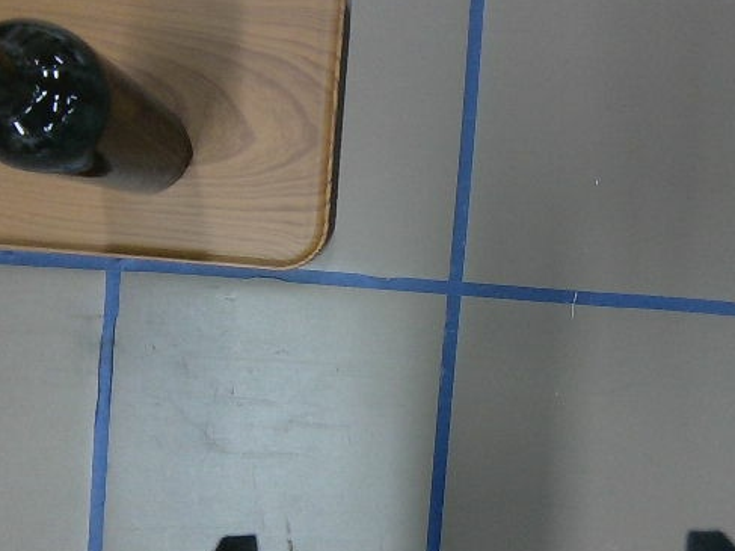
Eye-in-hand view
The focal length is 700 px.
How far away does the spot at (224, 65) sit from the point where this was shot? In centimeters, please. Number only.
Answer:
49.9
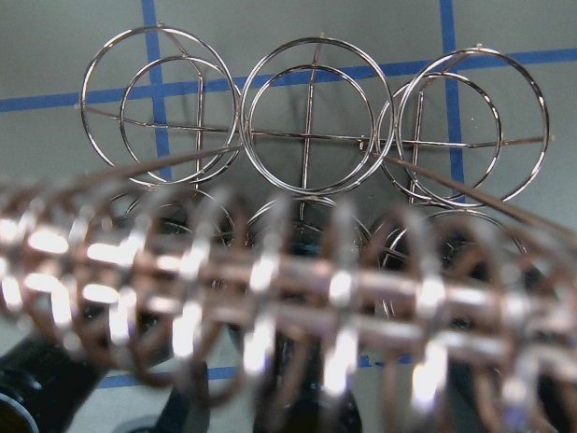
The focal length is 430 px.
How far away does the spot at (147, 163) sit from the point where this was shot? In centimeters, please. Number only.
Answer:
34.9
